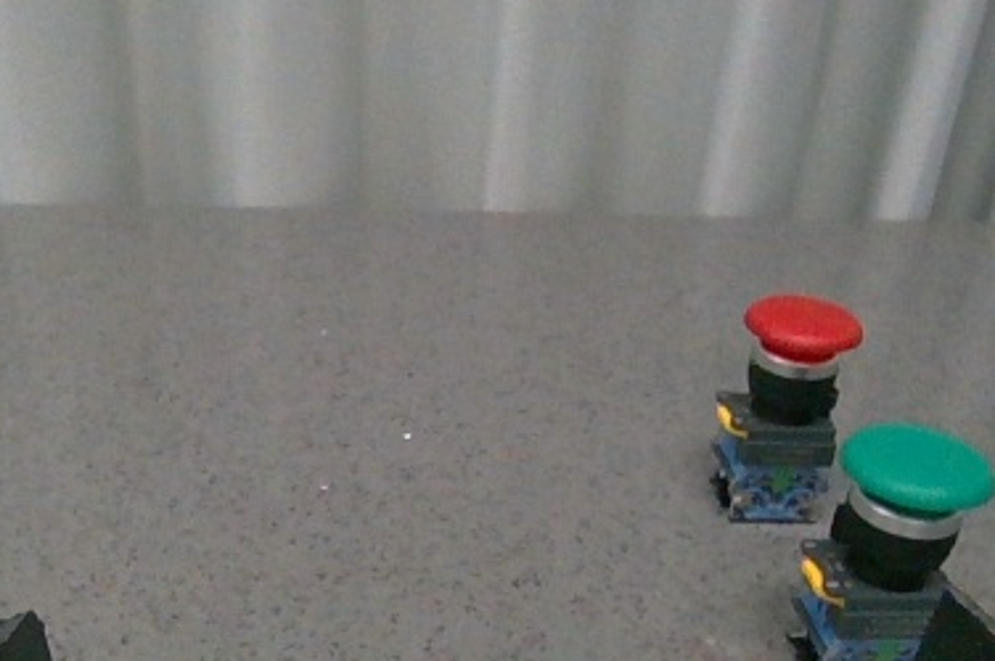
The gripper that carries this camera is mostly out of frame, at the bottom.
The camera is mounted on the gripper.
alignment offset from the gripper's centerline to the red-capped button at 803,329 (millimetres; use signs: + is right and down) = (135, 80)
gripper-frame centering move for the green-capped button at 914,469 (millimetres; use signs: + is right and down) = (133, 78)
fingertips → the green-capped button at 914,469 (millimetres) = 216
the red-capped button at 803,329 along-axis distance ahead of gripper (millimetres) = 240
